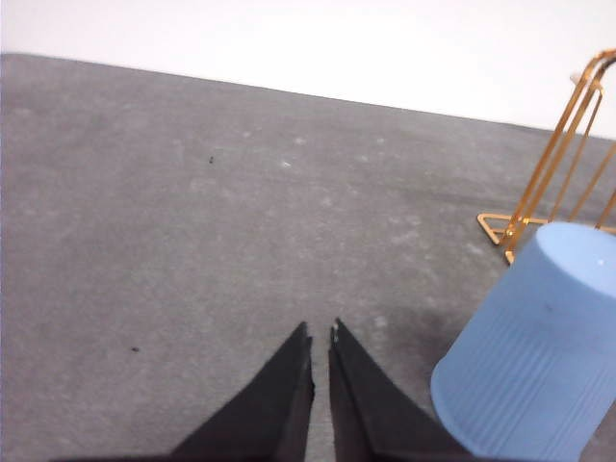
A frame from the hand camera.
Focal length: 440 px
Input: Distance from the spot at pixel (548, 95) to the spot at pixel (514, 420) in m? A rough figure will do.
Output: about 0.66 m
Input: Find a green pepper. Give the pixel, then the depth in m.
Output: no green pepper visible
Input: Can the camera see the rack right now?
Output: yes
